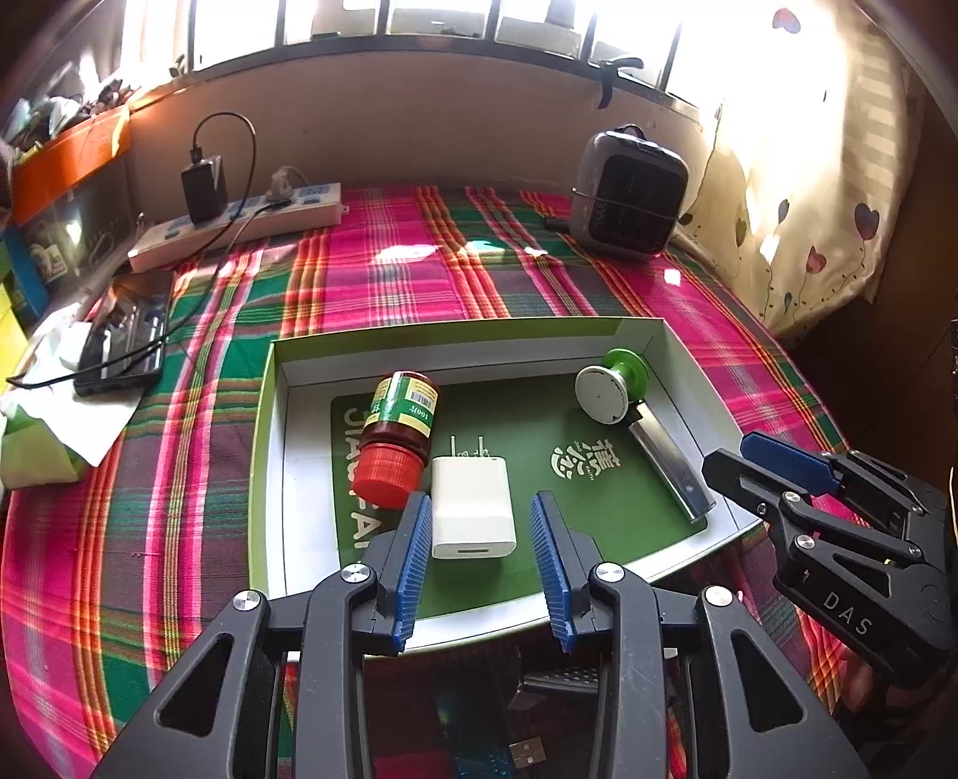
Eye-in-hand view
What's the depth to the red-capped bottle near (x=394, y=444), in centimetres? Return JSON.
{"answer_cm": 14}

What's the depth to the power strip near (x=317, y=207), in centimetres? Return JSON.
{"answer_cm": 30}

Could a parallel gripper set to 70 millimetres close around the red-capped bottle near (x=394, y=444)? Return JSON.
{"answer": true}

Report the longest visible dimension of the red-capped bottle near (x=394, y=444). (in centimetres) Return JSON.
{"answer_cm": 6}

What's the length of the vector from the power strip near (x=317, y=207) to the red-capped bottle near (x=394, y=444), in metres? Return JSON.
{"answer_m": 0.29}

